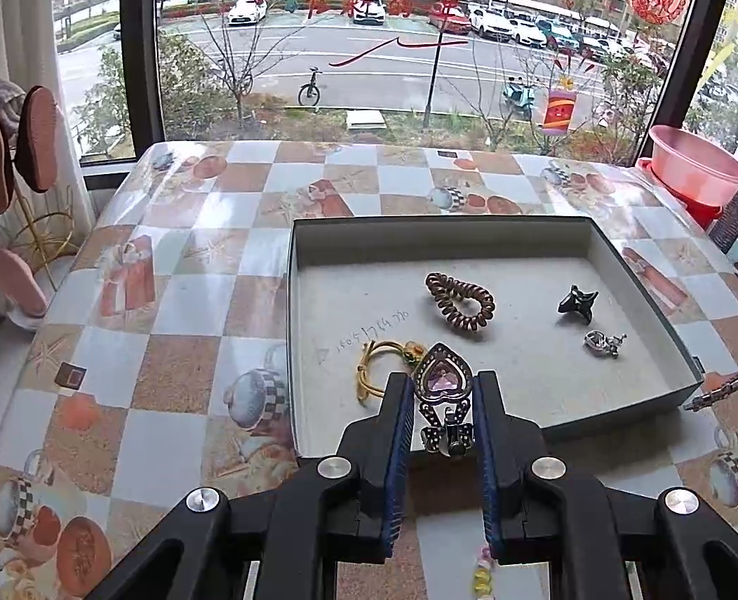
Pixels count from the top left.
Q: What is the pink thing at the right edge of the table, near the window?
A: It is a pink plastic basin.
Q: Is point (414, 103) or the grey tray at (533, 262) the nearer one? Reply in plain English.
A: The grey tray at (533, 262), by the look of it.
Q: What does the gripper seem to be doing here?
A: It seems to be picking up or placing a heart-shaped ornament at a shallow box of small accessories.
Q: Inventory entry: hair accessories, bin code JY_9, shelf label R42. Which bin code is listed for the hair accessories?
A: The bin code listed is JY_9.
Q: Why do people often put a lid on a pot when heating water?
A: A lid keeps the heat in, so the water boils faster.
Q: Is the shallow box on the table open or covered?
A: The box is open, with no lid on it.
